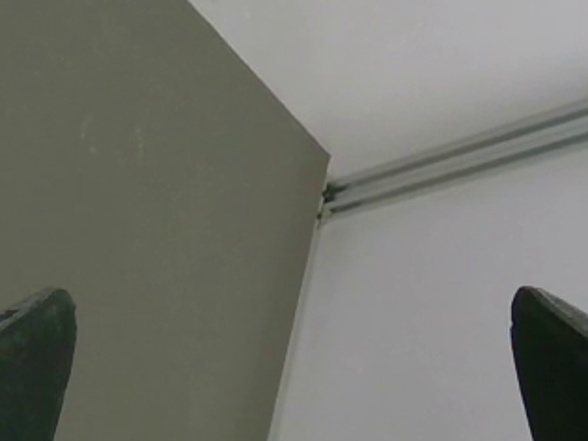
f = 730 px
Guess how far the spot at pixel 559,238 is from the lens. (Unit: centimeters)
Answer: 60.1 centimeters
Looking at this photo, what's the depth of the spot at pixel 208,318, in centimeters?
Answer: 57.0 centimeters
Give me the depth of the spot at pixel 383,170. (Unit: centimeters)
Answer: 75.7 centimeters
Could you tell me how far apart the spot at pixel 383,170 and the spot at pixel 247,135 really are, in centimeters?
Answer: 16.7 centimeters
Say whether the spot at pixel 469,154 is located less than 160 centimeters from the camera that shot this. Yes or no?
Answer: yes
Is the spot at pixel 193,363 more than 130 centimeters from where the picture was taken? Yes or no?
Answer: no
